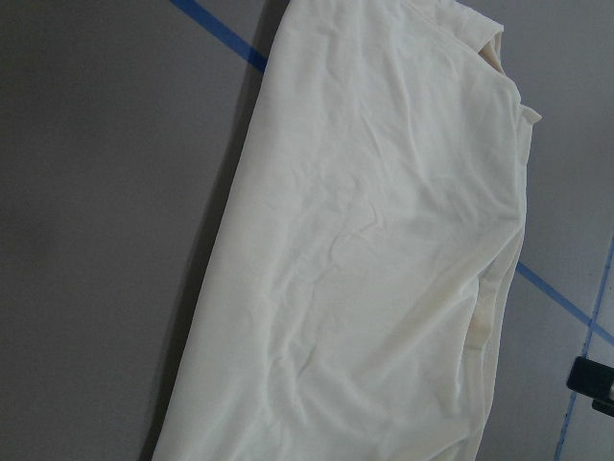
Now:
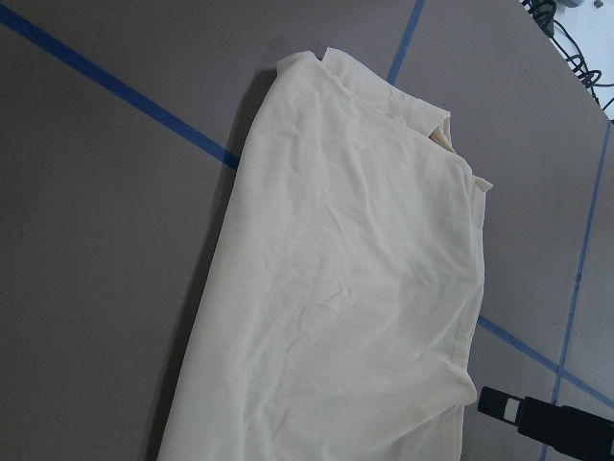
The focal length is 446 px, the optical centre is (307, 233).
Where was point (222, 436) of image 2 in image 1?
[244, 371]
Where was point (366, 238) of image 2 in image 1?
[406, 164]
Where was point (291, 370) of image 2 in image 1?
[319, 304]
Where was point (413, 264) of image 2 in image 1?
[453, 198]
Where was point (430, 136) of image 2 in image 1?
[480, 53]
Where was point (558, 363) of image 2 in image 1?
[591, 316]
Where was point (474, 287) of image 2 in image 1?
[515, 227]
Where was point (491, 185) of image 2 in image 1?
[540, 117]
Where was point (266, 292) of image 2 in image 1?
[295, 214]
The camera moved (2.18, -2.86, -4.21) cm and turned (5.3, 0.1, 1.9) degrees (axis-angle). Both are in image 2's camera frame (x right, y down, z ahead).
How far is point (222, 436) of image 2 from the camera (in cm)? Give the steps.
Match in image 1: (244, 371)
Lens distortion: small
Without the rotation = (244, 371) rotated by (-5.3, -0.1, -1.9) degrees = (247, 420)
Parallax in x = 247 − 222 = 25 px
Pixels from centre = 247 − 307 = -60 px
Depth = (focal length × move right − pixels from centre × move ahead) / parallax = (446 × 2.18 − (-60) × (-4.21)) / 25 = (972.28 − 252.6) / 25 = 719.68 / 25 = 28.8 cm
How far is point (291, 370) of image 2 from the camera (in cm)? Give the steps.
Match in image 1: (319, 304)
Lens distortion: small
Without the rotation = (319, 304) rotated by (-5.3, -0.1, -1.9) degrees = (322, 347)
Parallax in x = 322 − 291 = 31 px
Pixels from centre = 322 − 307 = 15 px
Depth = (focal length × move right − pixels from centre × move ahead) / parallax = (446 × 2.18 − 15 × (-4.21)) / 31 = (972.28 − (-63.15)) / 31 = 1035.43 / 31 = 33.4 cm
